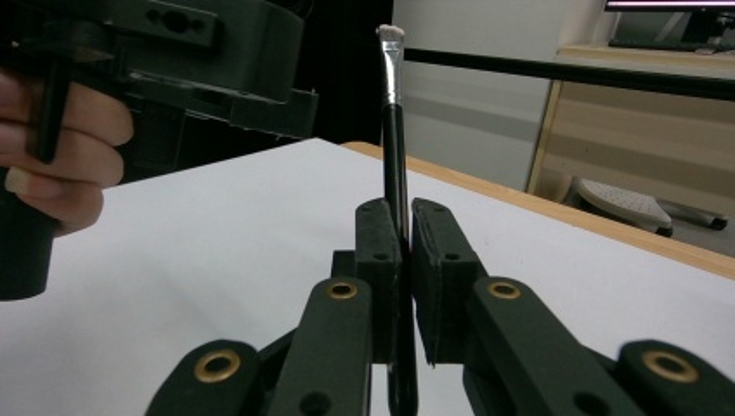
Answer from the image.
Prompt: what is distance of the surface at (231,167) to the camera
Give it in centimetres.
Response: 50

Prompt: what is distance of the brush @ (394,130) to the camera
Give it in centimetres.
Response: 11

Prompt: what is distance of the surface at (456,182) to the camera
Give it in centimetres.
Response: 53

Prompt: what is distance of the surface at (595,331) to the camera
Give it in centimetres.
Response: 25

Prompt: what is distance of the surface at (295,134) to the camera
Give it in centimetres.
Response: 19

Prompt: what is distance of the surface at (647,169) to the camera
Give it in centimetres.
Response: 119

